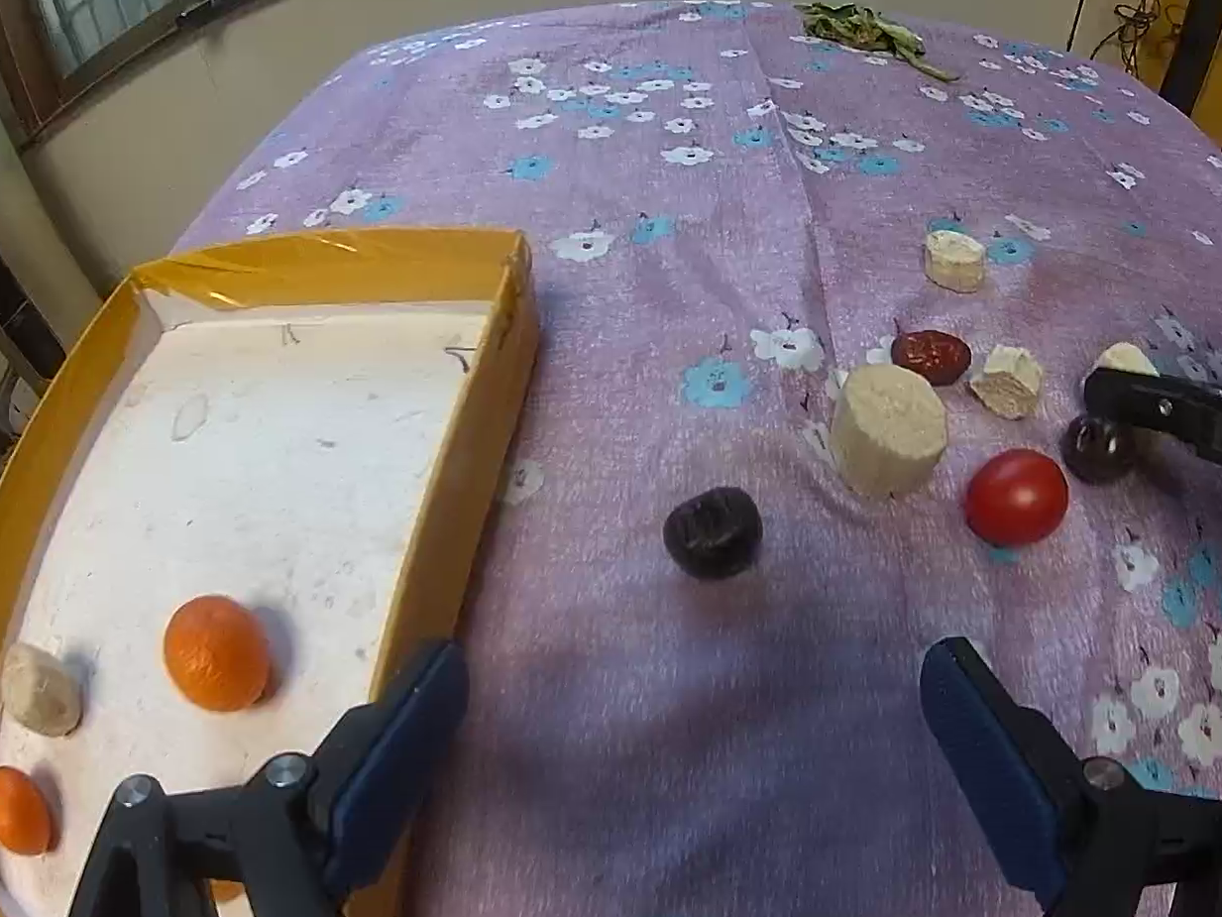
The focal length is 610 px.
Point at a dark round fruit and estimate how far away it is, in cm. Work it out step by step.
Position in the image: (715, 530)
Edges: (672, 556), (758, 513)
Span in pixels = √((758 − 672)² + (556 − 513)²) = 96 px
Real span ≈ 2.5 cm
Depth = focal length × real span / span in pixels = 610 × 2.5 / 96 = 15.9 cm
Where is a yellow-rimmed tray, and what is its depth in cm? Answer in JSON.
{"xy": [275, 422], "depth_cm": 19.5}
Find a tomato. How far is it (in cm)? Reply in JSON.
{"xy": [1018, 494], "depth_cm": 15.5}
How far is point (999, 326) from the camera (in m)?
0.220
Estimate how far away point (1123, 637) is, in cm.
15.1
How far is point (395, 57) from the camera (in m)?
0.421
